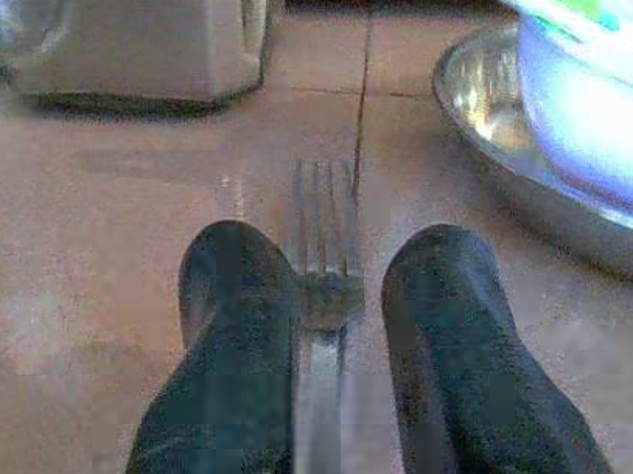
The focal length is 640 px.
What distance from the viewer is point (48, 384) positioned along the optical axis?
0.479 feet

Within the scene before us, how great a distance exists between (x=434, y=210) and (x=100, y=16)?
0.143 m

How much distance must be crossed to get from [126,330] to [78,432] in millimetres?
32

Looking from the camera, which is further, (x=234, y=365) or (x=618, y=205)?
(x=618, y=205)

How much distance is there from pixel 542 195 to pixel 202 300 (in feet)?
0.382

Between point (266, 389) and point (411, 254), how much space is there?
0.045m

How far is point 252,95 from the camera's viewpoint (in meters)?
0.277

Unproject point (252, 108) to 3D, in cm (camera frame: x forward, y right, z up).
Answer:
(26.8, -2.8, 5.5)

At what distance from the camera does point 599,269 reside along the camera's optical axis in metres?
0.188

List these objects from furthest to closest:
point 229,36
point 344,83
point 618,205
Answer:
point 344,83 → point 229,36 → point 618,205

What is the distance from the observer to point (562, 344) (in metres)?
0.165

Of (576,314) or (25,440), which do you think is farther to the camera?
(576,314)

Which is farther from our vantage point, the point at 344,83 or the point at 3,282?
the point at 344,83

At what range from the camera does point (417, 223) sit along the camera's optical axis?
204mm

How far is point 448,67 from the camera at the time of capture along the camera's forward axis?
227mm

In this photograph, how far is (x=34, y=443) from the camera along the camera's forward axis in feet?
0.437

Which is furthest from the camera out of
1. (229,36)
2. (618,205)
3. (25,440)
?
(229,36)

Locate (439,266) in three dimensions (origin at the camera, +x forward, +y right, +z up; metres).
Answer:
(0.094, 0.018, -0.005)

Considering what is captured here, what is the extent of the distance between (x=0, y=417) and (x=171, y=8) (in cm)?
15.7

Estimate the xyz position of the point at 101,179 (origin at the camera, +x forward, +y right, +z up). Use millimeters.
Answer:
(220, -76, 20)

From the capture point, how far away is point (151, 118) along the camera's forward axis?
0.847 ft

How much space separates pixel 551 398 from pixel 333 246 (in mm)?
127

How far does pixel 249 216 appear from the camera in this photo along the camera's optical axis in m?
0.203
